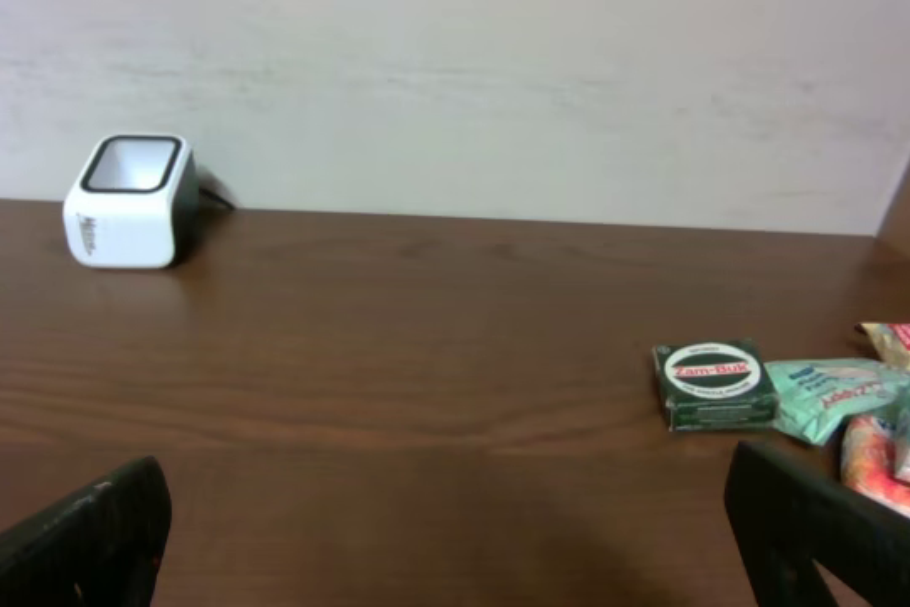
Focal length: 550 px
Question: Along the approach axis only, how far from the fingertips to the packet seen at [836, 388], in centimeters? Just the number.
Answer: 22.2

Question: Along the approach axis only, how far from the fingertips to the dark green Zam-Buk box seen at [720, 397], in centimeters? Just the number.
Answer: 21.3

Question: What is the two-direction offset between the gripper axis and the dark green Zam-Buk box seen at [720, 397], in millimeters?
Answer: right 175, then down 124

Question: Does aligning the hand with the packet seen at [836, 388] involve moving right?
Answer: Yes

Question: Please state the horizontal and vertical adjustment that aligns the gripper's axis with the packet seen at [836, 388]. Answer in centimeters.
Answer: right 25.4, then down 12.4

